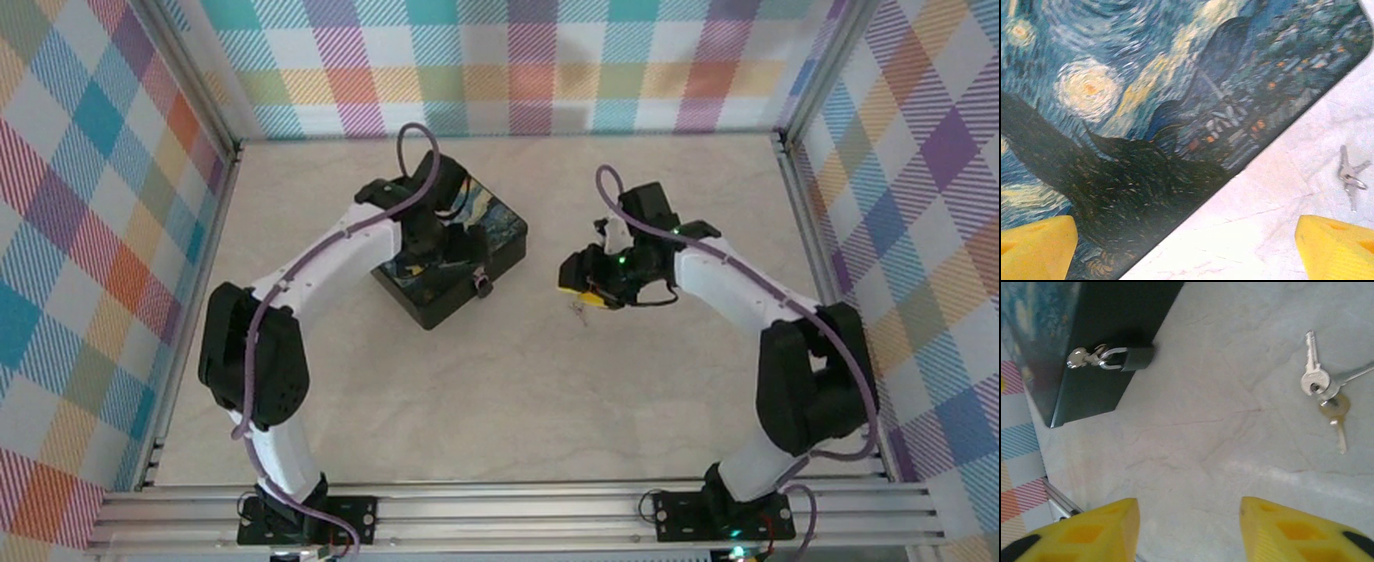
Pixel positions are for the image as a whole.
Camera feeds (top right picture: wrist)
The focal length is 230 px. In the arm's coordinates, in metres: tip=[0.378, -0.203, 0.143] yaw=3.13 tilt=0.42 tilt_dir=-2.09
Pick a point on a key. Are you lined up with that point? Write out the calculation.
Key: at (1350, 174)
Going straight down, the gripper lands at: (1171, 197)
Error right in the picture ≈ 0.216 m
Error up in the picture ≈ -0.019 m (as if seen from straight overhead; perspective puts the point's pixel above the landing spot)
Picture right, in the arm's axes = (cos(yaw), sin(yaw)) = (cos(3.13), sin(3.13)) = (-1.000, 0.012)
Picture up, in the arm's axes = (-sin(yaw), cos(yaw)) = (-0.012, -1.000)
Move = error right * picture right + error up * picture up = 0.216 * (-1.000, 0.012) + (-0.019) * (-0.012, -1.000) = (-0.216, 0.022) m
Goal = tip + move = (0.378, -0.203) + (-0.216, 0.022) = (0.162, -0.181) m
Length of the move = sqrt((-0.216)^2 + 0.022^2) = 0.217 m
Lined up (within 0.02 m)? 0.217 >= 0.02, so no
